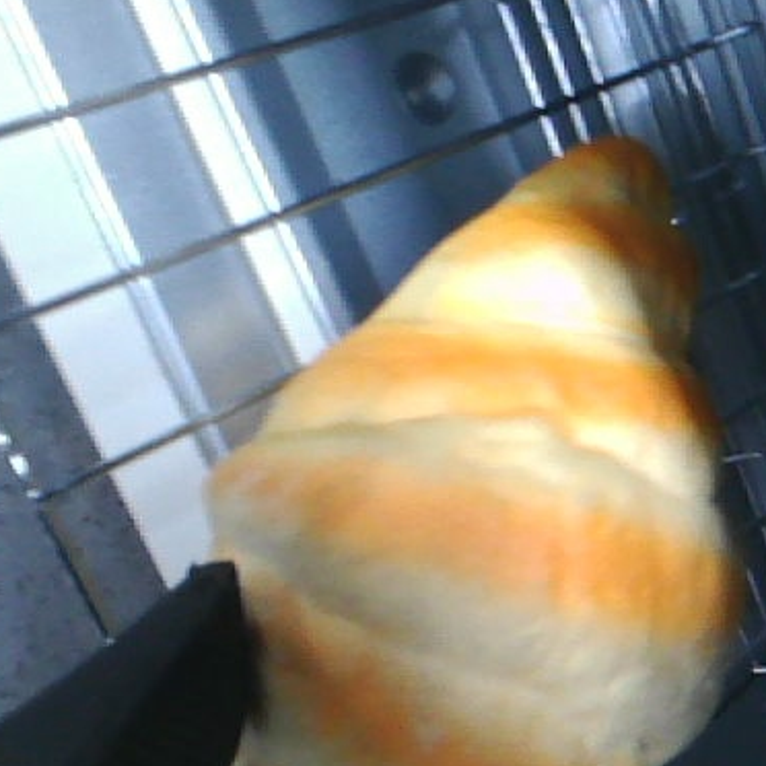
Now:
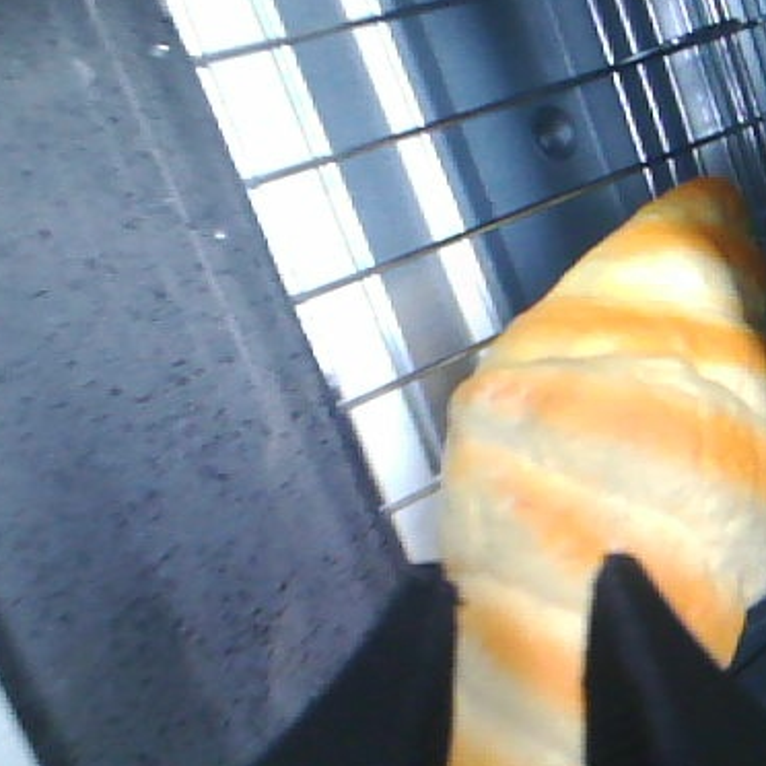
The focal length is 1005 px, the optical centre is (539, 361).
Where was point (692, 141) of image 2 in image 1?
[601, 81]
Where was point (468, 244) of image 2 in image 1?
[285, 228]
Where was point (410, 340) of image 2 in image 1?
[201, 367]
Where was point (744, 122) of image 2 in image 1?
[671, 55]
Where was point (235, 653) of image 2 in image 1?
out of view
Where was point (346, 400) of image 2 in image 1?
[109, 462]
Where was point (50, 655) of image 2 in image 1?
out of view
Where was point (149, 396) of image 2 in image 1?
out of view
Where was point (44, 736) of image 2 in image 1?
out of view
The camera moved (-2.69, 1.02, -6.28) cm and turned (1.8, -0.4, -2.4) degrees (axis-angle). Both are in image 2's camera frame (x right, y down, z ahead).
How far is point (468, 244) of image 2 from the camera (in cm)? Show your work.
Same point in image 1: (285, 228)
Lens distortion: small
Corrected for the turn = (285, 228) rotated by (-1.8, 0.4, 2.4) degrees = (298, 250)
Parallax in x = 298 - 468 = -170 px
Pixels from centre = 298 - 539 = -241 px
Depth = (focal length × move right - pixels from centre × move ahead) / parallax = (1005 × (-2.69) - (-241) × (-6.28)) / (-170) = (-2703.45 - 1513.48) / (-170) = -4216.93 / (-170) = 24.8 cm
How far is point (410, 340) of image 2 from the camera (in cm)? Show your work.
Same point in image 1: (201, 367)
Lens distortion: small
Corrected for the turn = (201, 367) rotated by (-1.8, 0.4, 2.4) degrees = (208, 385)
Parallax in x = 208 - 410 = -202 px
Pixels from centre = 208 - 539 = -331 px
Depth = (focal length × move right - pixels from centre × move ahead) / parallax = (1005 × (-2.69) - (-331) × (-6.28)) / (-202) = (-2703.45 - 2078.68) / (-202) = -4782.13 / (-202) = 23.7 cm
